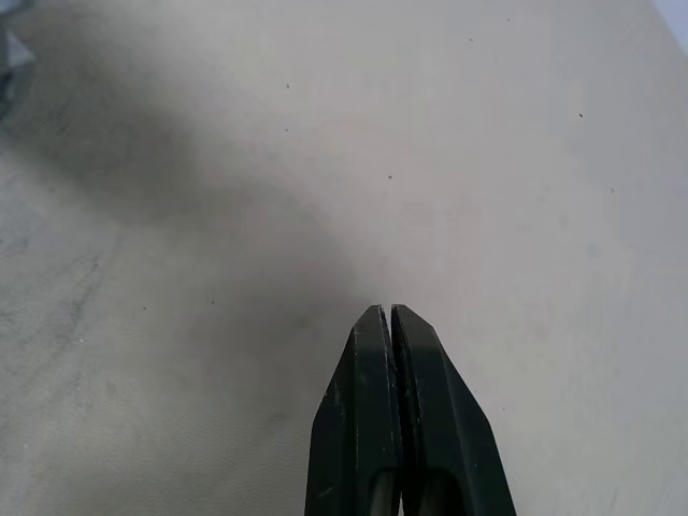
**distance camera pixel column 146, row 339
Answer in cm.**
Depth: 9.8 centimeters.

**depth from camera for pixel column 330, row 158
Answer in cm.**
About 13.6 centimeters from the camera.

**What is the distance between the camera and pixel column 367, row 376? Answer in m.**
About 0.071 meters from the camera.

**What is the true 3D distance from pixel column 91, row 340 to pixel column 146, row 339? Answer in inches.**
Just about 0.4 inches.

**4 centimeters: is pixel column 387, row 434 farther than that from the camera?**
Yes.

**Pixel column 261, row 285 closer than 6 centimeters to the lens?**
No.

